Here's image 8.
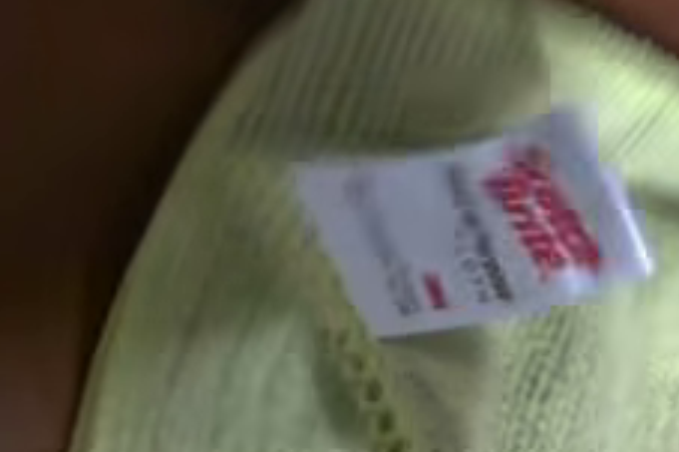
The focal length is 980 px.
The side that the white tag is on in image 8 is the right.
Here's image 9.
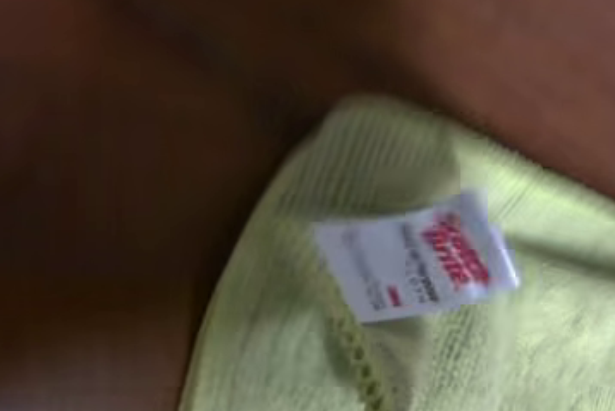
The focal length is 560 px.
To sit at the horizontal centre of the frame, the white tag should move left.
